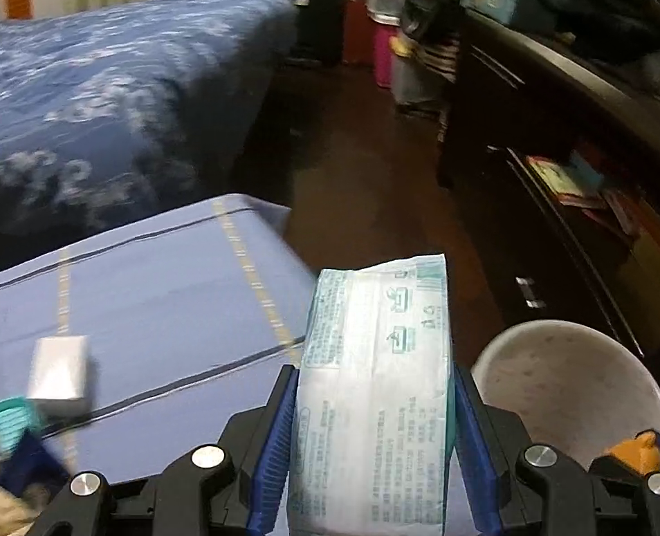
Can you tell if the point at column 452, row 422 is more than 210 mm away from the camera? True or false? False
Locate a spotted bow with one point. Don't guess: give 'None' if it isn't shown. None
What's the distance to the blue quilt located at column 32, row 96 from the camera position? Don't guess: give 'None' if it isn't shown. 483 mm
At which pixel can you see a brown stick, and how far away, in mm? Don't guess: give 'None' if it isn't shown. None
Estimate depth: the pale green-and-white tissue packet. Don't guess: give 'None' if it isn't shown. 102 mm
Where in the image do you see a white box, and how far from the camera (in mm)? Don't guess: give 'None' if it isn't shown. column 59, row 373, 220 mm
